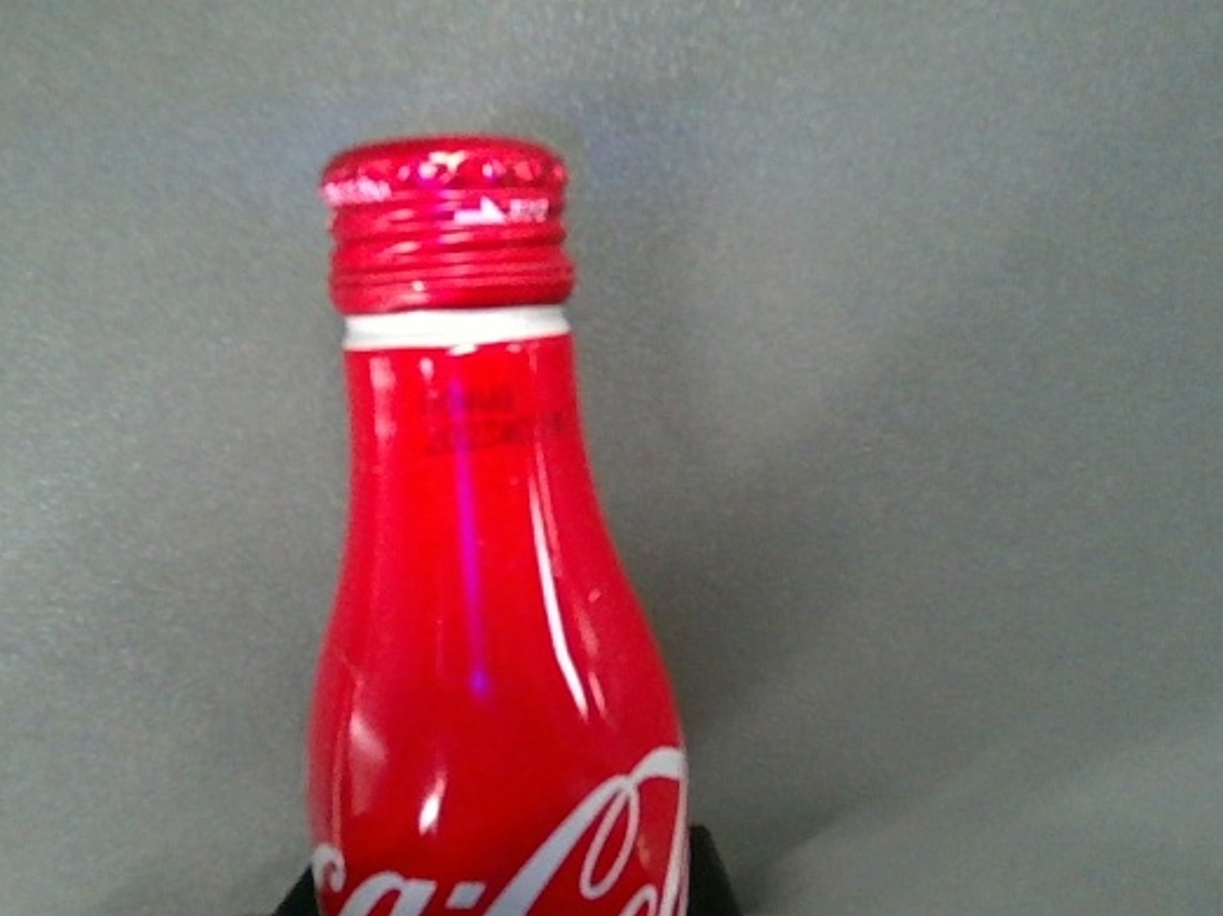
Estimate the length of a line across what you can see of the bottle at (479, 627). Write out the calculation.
Physical size ≈ 3.8 cm
Opposite edges: (331, 627), (647, 627)
Size in pixels = 647 - 331 = 316 px
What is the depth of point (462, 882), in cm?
9.9
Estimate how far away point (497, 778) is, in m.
0.098
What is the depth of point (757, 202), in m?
0.124
